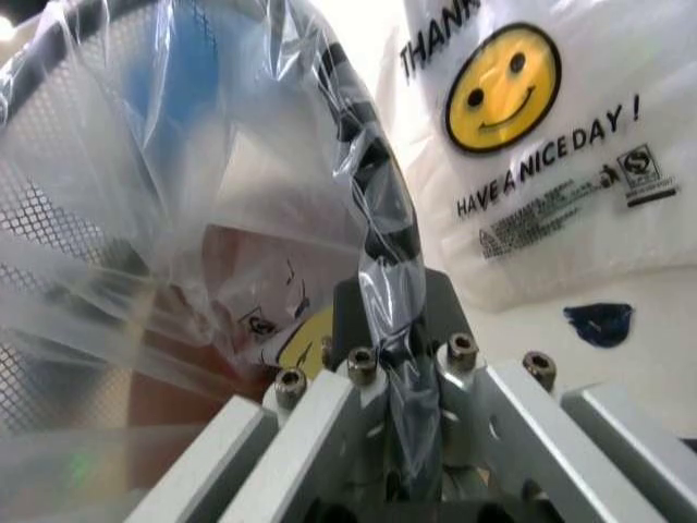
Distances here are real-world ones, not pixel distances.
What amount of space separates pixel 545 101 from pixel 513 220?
0.340ft

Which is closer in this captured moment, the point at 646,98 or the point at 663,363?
the point at 646,98

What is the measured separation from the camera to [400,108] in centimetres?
45.2

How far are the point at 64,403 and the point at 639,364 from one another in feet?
1.70

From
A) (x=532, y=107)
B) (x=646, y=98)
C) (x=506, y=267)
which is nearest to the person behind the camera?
(x=646, y=98)

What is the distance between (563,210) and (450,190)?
12.6 cm

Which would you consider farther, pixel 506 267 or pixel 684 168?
pixel 506 267

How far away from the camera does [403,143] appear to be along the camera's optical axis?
0.47 meters

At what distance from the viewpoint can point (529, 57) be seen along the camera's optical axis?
1.091 ft

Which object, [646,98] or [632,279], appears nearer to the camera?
[646,98]

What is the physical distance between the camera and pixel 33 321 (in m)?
0.17

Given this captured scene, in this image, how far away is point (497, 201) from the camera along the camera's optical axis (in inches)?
16.08

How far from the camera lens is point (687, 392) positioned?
1.210 feet

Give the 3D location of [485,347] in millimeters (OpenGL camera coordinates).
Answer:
(203, -90, -510)

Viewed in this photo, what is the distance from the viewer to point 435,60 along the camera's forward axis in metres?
0.40

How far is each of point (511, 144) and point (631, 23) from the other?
12.3 cm

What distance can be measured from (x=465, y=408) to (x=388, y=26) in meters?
0.41

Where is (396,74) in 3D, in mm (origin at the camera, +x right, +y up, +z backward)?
(64, 174, -434)

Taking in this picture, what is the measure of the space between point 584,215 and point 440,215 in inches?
6.46

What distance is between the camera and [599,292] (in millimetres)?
387

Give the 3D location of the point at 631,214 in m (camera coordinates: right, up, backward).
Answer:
(0.273, 0.035, -0.333)

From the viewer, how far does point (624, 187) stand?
1.077ft

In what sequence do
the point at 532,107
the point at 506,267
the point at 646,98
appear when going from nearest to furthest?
the point at 646,98 → the point at 532,107 → the point at 506,267
